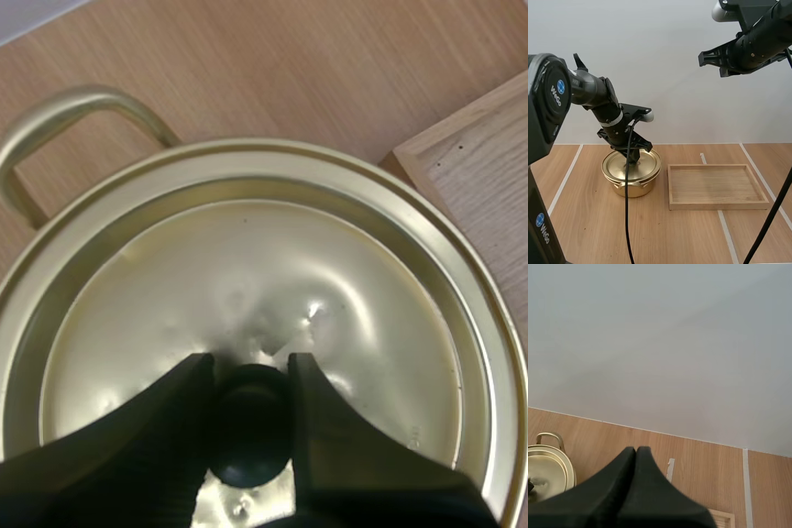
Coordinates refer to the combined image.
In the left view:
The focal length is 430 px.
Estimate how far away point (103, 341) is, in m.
0.137
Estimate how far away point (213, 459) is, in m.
0.111
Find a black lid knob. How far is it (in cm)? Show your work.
Pixel: (249, 423)
Edges: (231, 486), (274, 369)
Span in the image = sqrt((274 - 231)**2 + (486 - 369)**2) = 125 px
Real span ~ 3.3 cm
Distance = focal length * real span / span in the image = 430 * 3.3 / 125 = 11.4 cm
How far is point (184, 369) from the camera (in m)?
0.112
